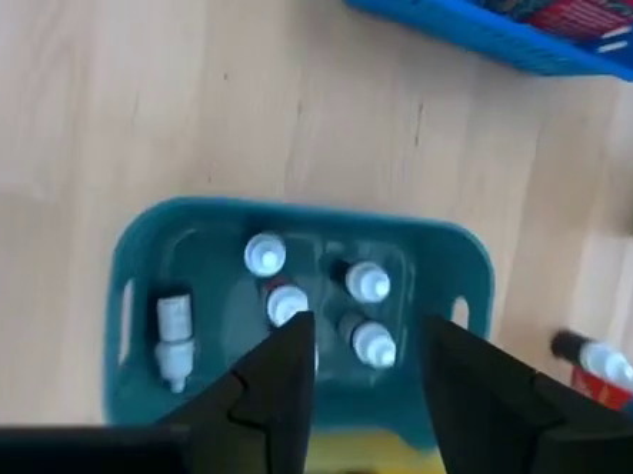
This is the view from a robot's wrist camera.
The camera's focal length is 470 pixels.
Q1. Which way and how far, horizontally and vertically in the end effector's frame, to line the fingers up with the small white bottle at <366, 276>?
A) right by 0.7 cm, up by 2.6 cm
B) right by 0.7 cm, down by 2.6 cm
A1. B)

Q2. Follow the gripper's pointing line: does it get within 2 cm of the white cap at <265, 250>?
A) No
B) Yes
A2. A)

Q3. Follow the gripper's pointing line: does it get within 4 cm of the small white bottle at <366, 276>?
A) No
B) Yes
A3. B)

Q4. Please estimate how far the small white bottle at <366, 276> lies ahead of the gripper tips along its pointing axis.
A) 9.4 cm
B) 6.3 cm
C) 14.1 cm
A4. A)

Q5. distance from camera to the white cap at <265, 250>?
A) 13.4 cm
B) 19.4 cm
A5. B)

